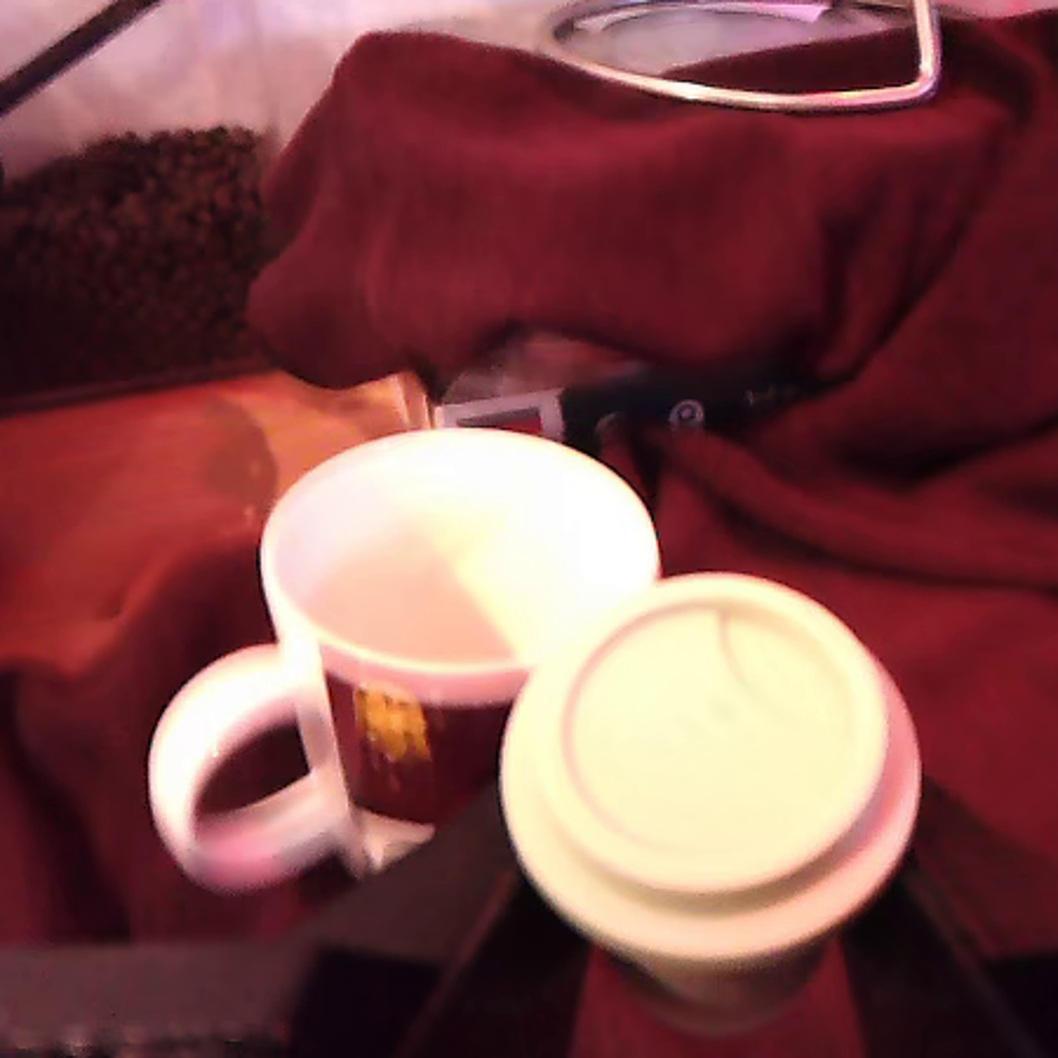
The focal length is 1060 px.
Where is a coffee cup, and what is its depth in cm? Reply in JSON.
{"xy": [433, 558], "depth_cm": 26.2}
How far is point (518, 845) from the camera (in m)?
0.088
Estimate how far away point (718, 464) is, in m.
0.343
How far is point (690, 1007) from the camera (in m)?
0.098
